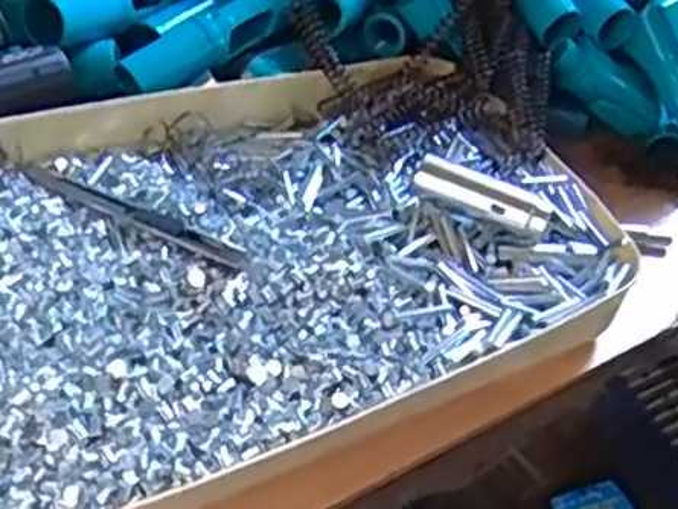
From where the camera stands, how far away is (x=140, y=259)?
0.410 metres

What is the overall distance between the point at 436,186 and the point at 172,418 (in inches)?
7.03

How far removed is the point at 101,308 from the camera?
1.268ft

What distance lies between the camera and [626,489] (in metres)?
0.764

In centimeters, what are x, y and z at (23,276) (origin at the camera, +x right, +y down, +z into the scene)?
(-14.0, 1.0, 39.8)

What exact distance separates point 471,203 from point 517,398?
9.9cm

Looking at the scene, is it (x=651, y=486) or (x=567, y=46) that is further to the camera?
(x=651, y=486)

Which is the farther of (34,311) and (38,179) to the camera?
(38,179)

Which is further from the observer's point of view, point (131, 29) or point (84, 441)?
point (131, 29)

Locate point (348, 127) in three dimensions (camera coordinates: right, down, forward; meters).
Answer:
(0.005, -0.075, 0.515)

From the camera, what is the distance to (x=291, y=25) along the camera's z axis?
0.525 metres

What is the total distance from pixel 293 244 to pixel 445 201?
0.081 meters

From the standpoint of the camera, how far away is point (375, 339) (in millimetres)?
389

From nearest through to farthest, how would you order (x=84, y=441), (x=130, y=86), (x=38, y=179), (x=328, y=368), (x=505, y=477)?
(x=84, y=441)
(x=328, y=368)
(x=38, y=179)
(x=130, y=86)
(x=505, y=477)

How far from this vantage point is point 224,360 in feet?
1.235

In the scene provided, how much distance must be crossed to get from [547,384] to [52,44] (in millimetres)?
311

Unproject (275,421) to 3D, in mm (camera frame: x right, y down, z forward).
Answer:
(-26, 68, 358)

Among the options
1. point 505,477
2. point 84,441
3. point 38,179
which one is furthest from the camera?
point 505,477

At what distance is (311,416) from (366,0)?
309mm

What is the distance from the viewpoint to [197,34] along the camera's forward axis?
0.506m

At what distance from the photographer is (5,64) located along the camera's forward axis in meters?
0.453

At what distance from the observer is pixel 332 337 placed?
1.269 ft

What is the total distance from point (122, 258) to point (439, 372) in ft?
0.508
